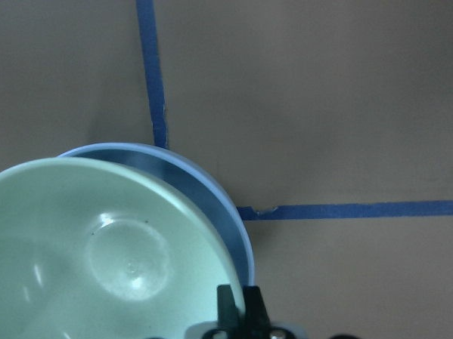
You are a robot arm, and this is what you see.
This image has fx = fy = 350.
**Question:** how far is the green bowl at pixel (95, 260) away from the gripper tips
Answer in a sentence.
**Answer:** The green bowl at pixel (95, 260) lies roughly 9.7 cm from the fingertips.

